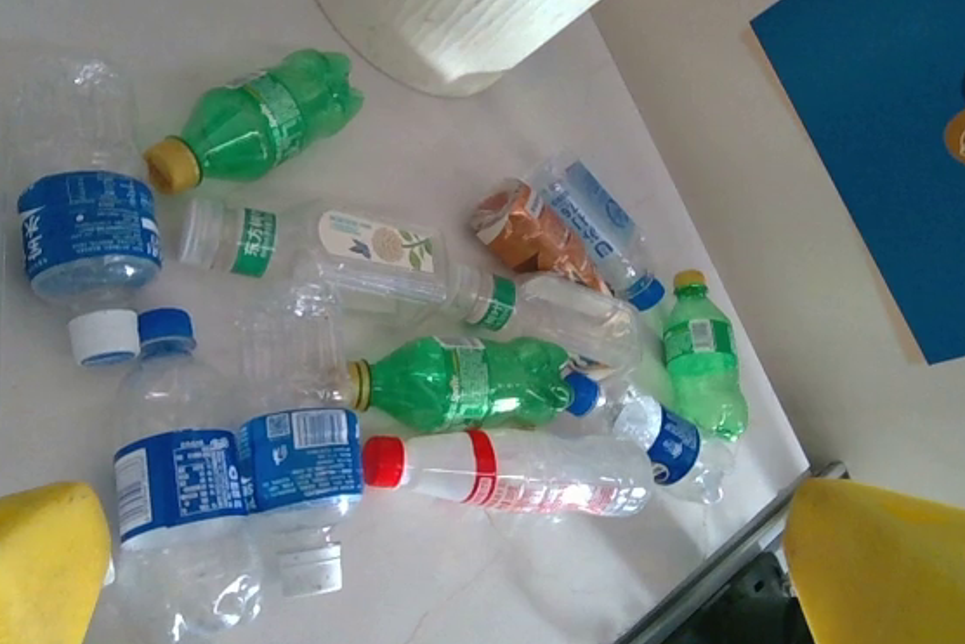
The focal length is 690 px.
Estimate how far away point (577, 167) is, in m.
0.588
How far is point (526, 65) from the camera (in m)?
0.705
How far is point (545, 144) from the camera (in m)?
0.668
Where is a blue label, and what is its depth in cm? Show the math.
Location: (176, 476)
Endpoints: (166, 433), (185, 522)
Apparent size = √((185 − 166)² + (522 − 433)²) = 91 px
Real size ≈ 4.1 cm
Distance = focal length × real size / apparent size = 690 × 4.1 / 91 = 31.1 cm
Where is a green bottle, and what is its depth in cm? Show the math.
Location: (252, 124)
Endpoints: (233, 81), (272, 169)
Apparent size = √((272 − 233)² + (169 − 81)²) = 96 px
Real size ≈ 5.6 cm
Distance = focal length × real size / apparent size = 690 × 5.6 / 96 = 40.2 cm
